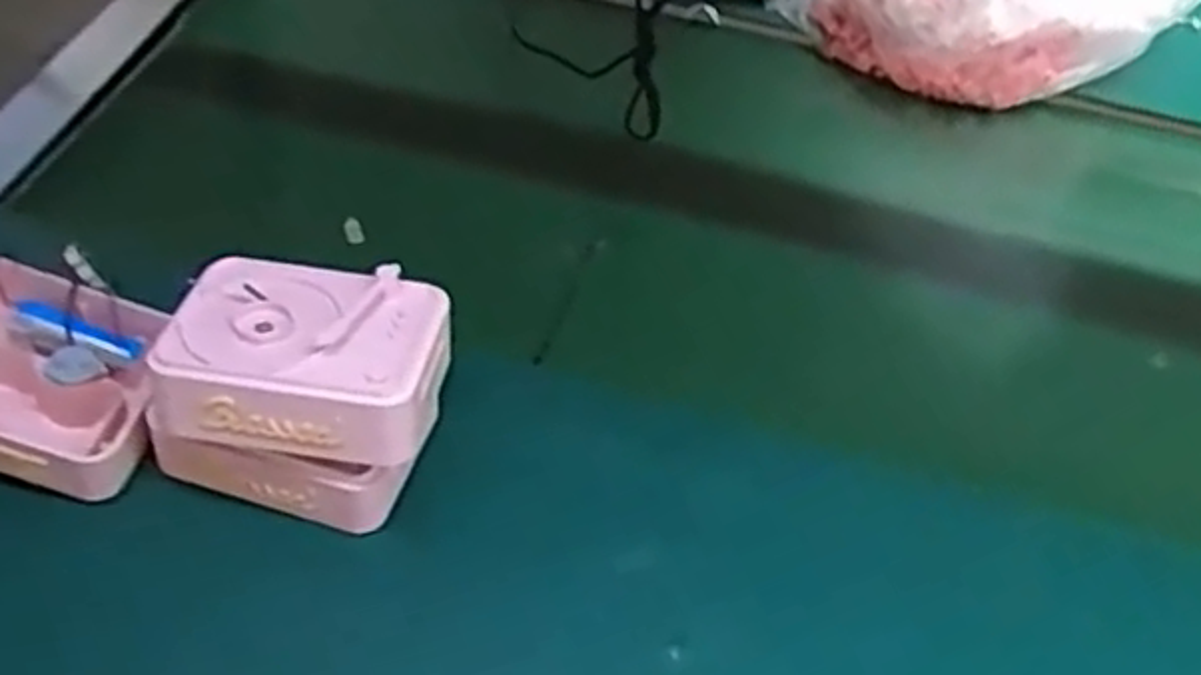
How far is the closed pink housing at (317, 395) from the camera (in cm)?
61.9
